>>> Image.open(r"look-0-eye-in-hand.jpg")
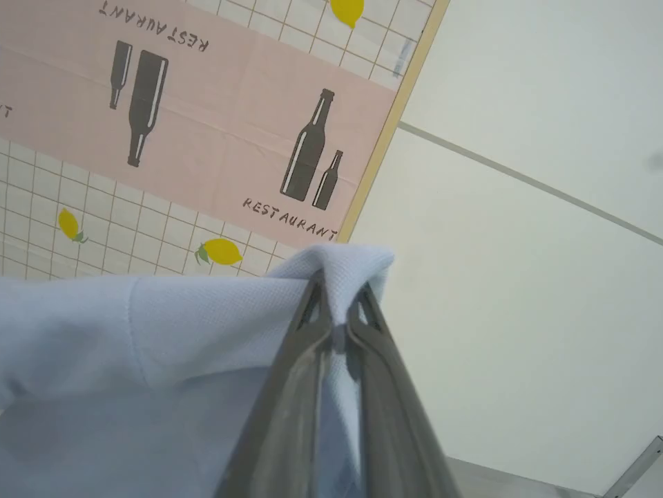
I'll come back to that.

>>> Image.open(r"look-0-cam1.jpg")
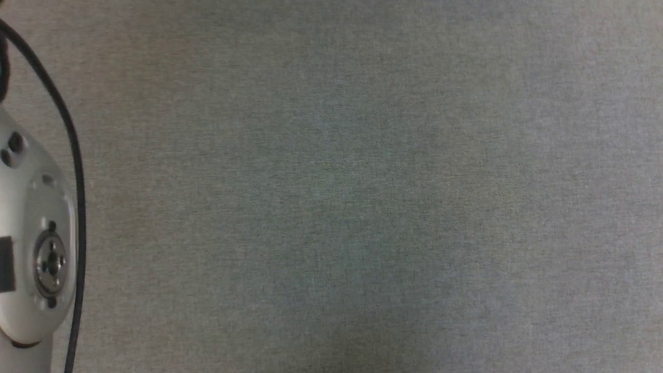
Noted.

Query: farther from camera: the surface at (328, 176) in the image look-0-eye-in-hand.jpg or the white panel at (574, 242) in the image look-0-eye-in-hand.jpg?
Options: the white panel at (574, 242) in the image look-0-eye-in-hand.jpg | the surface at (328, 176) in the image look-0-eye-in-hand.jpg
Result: the white panel at (574, 242) in the image look-0-eye-in-hand.jpg
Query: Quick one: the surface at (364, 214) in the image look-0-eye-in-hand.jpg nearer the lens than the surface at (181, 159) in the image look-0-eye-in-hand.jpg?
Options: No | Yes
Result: No
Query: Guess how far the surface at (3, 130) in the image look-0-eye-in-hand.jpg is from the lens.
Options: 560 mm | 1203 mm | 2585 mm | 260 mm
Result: 560 mm
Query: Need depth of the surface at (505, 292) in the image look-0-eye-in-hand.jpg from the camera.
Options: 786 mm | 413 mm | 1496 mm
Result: 786 mm
